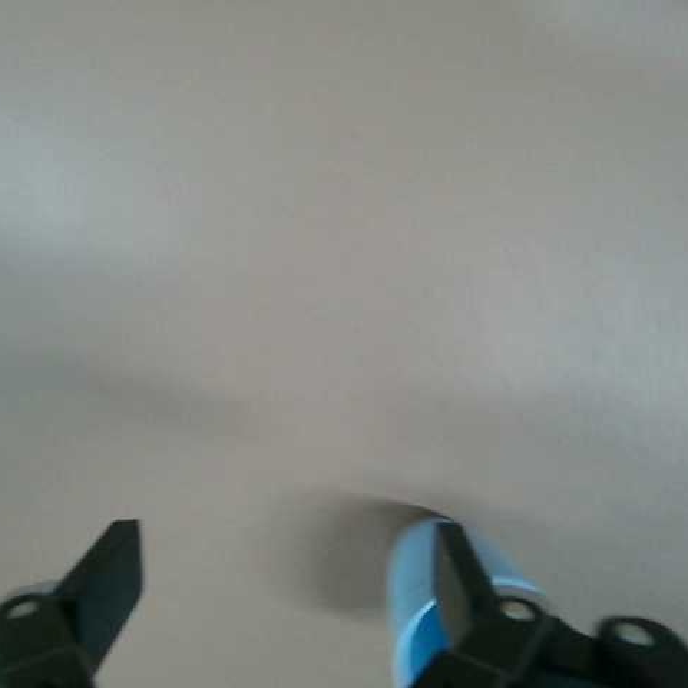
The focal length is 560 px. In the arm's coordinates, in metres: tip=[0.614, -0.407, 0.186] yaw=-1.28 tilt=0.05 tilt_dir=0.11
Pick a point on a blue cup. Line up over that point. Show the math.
Blue cup: at (410, 609)
Spot straight below the gripper: (302, 441)
Gap right in the image ≈ 0.051 m
Gap up in the image ≈ -0.058 m
Image right, in the arm's axes = (cos(yaw), sin(yaw)) = (cos(-1.28), sin(-1.28)) = (0.287, -0.958)
Image up, in the arm's axes = (-sin(yaw), cos(yaw)) = (0.958, 0.287)
Move = gap right * image right + gap up * image up = 0.051 * (0.287, -0.958) + (-0.058) * (0.958, 0.287) = (-0.041, -0.066) m
Target = tip + move = (0.614, -0.407) + (-0.041, -0.066) = (0.573, -0.473) m
Distance to move = sqrt((-0.041)^2 + (-0.066)^2) = 0.078 m
Lined up already (within 0.02 m)? 0.078 >= 0.02, so no
